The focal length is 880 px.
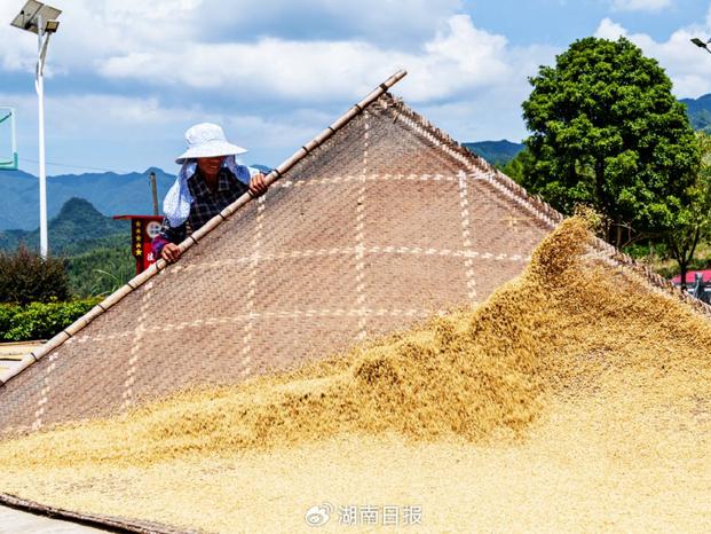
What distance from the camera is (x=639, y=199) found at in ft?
80.8

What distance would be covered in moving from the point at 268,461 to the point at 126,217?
12926 millimetres

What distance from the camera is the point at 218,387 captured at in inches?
204

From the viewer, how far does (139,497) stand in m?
3.93

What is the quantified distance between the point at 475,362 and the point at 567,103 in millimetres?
22236

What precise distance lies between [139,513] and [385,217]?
2468 mm

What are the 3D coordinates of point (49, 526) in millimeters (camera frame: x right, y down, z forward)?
(-1251, 1061, 3630)

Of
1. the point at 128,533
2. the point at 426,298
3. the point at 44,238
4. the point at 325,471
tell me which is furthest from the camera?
the point at 44,238

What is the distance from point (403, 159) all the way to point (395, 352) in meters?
1.44

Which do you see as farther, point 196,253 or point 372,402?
point 196,253

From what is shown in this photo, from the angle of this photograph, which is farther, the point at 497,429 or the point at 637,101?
the point at 637,101

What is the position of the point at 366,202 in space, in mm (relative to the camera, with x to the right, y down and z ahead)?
(71, -403, 5507)

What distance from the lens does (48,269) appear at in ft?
60.9

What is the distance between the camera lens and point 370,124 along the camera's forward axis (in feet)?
18.8

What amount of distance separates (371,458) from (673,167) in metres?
22.7

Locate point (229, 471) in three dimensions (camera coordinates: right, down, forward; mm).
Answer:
(-606, 983, 4260)

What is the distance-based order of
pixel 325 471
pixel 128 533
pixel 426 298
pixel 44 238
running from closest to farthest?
pixel 128 533 → pixel 325 471 → pixel 426 298 → pixel 44 238

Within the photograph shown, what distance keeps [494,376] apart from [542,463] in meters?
0.56

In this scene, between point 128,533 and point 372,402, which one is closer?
point 128,533

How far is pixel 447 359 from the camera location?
4617 mm

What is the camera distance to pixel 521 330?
465cm

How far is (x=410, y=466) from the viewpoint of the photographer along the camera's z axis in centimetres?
416

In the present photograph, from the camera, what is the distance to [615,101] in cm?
2501
